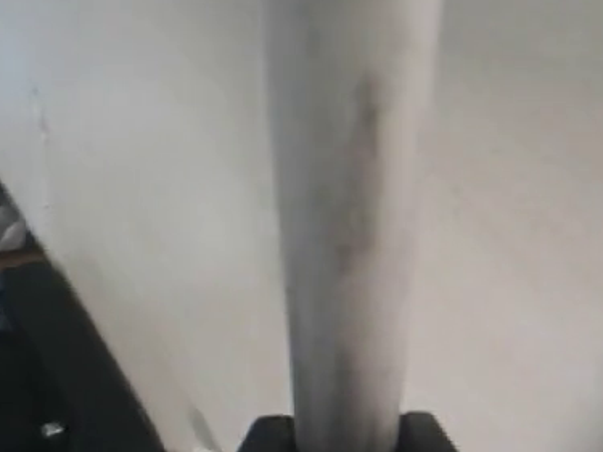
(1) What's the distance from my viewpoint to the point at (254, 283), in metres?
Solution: 0.257 m.
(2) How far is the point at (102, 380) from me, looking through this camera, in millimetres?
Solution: 346 mm.
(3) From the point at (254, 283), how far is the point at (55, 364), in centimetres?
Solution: 13.5 cm.
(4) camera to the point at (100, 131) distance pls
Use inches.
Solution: 12.8 in.
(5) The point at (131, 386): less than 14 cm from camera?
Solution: No.
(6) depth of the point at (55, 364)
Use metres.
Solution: 0.347 m.
